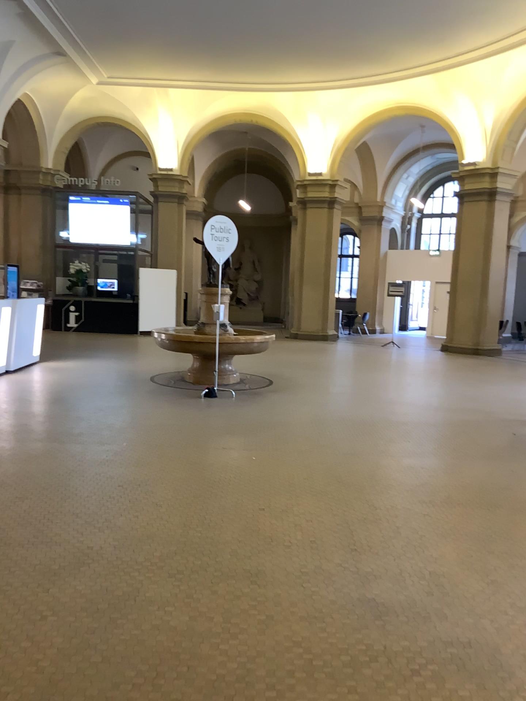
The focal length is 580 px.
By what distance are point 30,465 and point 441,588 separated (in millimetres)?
3182

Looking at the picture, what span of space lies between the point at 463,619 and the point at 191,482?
7.37 feet

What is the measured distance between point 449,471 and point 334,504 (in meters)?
1.30

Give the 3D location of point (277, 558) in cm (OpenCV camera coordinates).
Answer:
(8, 121, 326)

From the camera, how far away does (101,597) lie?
279 cm

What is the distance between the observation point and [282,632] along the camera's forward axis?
258 cm

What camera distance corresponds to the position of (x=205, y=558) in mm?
3221

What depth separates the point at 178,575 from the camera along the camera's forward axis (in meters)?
3.03

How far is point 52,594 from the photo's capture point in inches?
110

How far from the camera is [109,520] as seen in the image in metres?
3.67

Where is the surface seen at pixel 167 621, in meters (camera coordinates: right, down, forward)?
(-0.43, 1.26, 2.62)

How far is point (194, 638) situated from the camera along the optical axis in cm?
251

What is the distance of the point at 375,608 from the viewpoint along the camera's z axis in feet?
9.23

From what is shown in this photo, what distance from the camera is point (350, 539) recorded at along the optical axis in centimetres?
356

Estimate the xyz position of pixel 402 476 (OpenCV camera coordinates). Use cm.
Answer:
(114, 108, 470)
